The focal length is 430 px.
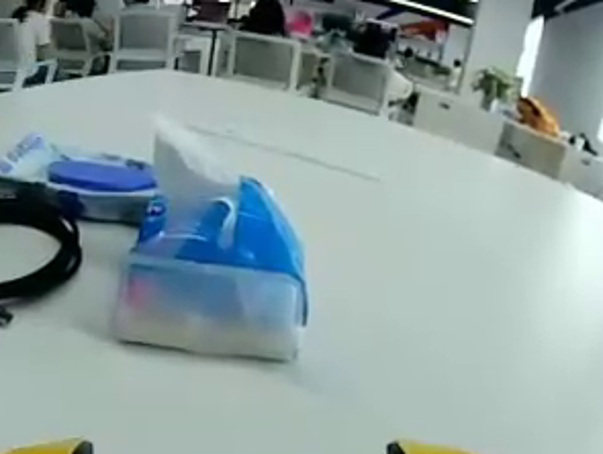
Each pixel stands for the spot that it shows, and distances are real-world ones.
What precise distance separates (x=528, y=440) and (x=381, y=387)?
0.103m

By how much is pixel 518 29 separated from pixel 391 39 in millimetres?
2924

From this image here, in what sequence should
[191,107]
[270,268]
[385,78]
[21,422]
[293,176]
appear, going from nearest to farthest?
[21,422]
[270,268]
[293,176]
[191,107]
[385,78]

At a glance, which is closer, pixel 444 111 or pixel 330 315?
pixel 330 315

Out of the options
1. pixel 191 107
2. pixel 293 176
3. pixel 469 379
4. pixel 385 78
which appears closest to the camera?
pixel 469 379

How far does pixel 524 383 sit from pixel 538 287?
0.182 m

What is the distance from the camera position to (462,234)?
1.599 feet

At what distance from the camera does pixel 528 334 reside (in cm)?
32.2

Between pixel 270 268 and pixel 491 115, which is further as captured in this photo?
pixel 491 115

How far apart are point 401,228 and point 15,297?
37.0cm

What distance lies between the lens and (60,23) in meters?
3.090

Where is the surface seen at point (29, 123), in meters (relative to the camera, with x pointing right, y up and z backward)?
(-0.395, 0.163, -0.537)

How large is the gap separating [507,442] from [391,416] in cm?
7.7

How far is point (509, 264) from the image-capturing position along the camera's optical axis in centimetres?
44.2

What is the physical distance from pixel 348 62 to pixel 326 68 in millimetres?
173

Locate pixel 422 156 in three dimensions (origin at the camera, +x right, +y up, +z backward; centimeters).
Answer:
(23.9, 13.8, -82.1)

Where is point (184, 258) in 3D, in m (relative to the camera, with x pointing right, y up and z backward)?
(-0.059, -0.016, -0.214)

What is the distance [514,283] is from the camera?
40.2 centimetres

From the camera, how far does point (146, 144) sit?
53.4cm

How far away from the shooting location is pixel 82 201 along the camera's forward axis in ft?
1.038

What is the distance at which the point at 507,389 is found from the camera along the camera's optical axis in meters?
0.253

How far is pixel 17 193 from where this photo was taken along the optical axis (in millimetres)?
314

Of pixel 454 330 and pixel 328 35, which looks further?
pixel 328 35
